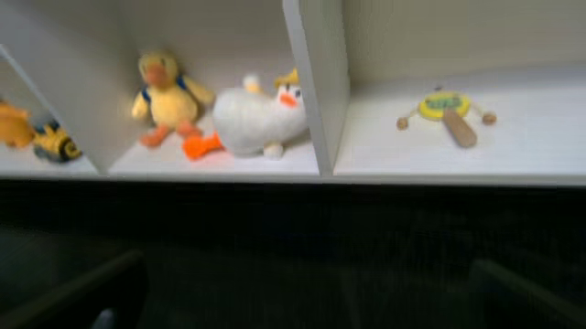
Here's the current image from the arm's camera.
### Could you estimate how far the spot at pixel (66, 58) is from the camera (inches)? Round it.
About 14 in.

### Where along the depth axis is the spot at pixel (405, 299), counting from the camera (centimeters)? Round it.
About 27 cm.

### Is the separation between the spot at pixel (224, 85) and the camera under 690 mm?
Yes.

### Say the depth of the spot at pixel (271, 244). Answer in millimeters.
About 343 mm.

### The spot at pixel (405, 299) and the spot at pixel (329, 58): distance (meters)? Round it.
About 0.24 m.

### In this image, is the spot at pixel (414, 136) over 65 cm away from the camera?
No.

